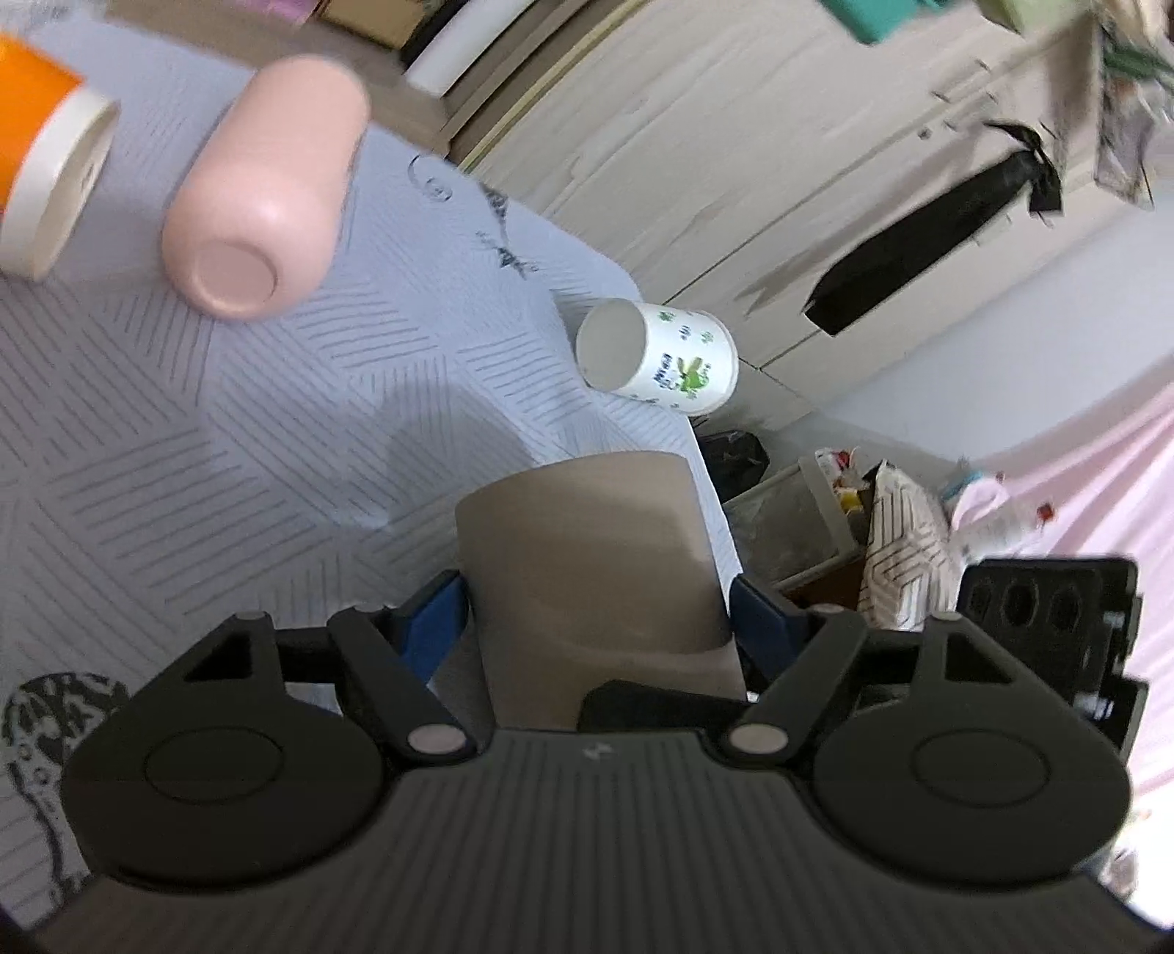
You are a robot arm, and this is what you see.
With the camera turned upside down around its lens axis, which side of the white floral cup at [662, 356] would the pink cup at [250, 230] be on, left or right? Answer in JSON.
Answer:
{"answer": "right"}
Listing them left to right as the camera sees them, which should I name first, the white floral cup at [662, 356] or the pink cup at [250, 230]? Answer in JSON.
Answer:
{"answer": "the pink cup"}
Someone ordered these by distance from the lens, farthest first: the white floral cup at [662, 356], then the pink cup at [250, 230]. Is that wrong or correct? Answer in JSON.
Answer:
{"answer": "correct"}
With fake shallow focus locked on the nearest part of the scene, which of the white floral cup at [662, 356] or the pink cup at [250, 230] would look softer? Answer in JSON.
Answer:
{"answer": "the white floral cup"}
